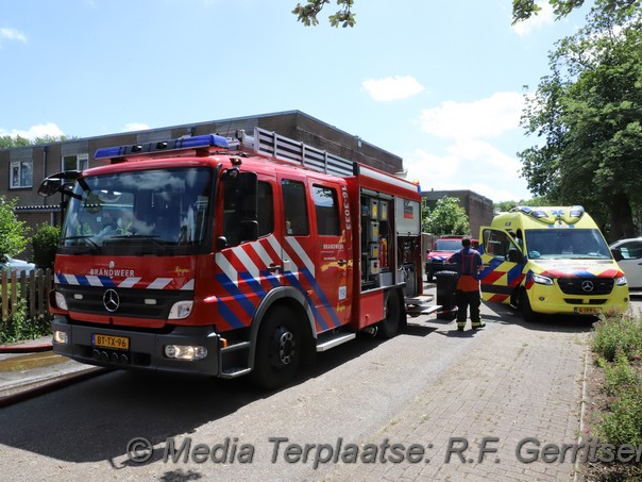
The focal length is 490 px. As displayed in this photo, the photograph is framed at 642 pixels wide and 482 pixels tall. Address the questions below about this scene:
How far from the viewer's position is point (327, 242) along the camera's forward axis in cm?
675

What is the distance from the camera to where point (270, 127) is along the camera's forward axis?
21892 mm

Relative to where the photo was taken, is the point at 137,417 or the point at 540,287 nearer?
the point at 137,417

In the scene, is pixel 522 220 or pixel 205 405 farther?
pixel 522 220

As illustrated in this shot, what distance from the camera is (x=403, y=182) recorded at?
9373 mm

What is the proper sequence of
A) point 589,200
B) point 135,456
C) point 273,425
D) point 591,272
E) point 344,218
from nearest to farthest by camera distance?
point 135,456
point 273,425
point 344,218
point 591,272
point 589,200

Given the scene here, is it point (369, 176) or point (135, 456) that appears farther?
point (369, 176)

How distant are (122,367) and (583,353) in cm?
661

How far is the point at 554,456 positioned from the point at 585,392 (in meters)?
1.98

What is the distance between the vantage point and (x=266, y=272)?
5508mm

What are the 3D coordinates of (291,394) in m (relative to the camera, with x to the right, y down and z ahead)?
(-0.33, 1.74, 5.56)

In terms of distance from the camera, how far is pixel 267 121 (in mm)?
21984

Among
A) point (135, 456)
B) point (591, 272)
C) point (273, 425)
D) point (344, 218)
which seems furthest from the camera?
point (591, 272)

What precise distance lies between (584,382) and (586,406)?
1.03m

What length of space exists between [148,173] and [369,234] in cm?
386

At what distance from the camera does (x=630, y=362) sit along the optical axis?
6512 millimetres

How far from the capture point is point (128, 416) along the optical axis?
4827mm

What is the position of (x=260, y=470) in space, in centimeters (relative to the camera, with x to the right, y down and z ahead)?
(-46, 176, 374)

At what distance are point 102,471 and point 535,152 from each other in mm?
30786

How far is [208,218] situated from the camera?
476 centimetres

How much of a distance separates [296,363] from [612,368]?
370 cm

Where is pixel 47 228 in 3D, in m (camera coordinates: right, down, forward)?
(-6.51, -0.31, 11.54)

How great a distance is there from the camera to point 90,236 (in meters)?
5.15
